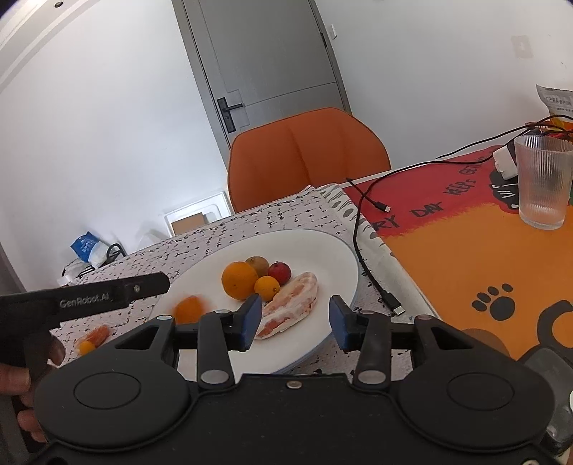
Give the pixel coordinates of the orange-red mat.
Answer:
(466,250)

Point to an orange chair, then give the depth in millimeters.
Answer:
(308,154), 789 millimeters

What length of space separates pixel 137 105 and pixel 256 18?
958mm

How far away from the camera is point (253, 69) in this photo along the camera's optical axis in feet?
4.66

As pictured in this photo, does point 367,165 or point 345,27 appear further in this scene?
point 345,27

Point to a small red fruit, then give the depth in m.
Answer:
[280,273], 0.269 m

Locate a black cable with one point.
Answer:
[356, 237]

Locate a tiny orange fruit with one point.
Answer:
(86, 347)

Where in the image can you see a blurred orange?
[189, 309]

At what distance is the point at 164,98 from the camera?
140.6 centimetres

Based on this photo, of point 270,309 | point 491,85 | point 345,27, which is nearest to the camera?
point 270,309

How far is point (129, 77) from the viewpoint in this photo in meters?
1.29

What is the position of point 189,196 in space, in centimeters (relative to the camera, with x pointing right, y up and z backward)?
(-70.4, 26.6, -170.1)

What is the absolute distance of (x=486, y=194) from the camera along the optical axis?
329mm

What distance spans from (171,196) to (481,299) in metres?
1.83

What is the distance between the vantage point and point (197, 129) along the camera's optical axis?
5.022 ft

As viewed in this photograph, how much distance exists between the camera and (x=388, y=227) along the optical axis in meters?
0.34

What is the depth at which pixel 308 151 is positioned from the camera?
78.7cm

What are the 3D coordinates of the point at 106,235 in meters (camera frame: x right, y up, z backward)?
(-1.454, 0.002, -1.704)

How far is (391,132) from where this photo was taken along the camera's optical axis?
3.881 feet

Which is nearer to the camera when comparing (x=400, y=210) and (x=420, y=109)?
(x=400, y=210)

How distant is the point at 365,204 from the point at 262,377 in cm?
38.3

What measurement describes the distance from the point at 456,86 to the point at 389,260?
0.73m
